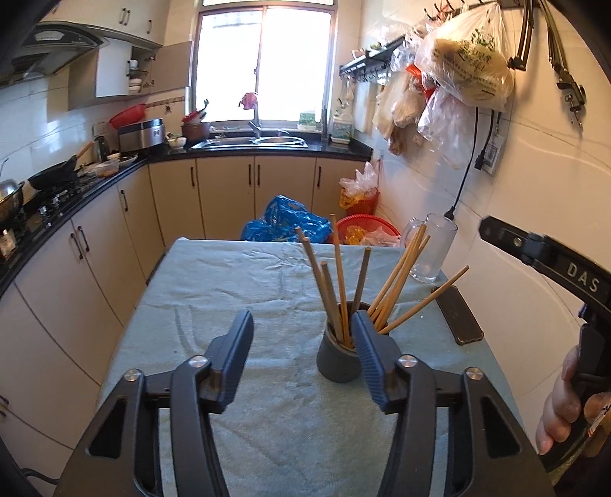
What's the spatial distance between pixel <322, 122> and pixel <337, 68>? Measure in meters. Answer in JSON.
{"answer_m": 0.504}
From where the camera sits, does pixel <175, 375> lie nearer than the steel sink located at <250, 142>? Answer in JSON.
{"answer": true}
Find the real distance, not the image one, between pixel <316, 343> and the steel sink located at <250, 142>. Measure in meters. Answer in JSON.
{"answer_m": 1.435}
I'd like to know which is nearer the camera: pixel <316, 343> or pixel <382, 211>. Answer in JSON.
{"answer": "pixel <316, 343>"}
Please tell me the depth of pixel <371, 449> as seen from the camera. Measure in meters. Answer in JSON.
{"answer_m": 0.219}
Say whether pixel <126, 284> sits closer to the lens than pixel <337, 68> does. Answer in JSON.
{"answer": true}
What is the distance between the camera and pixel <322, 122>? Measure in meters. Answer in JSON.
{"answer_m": 1.611}
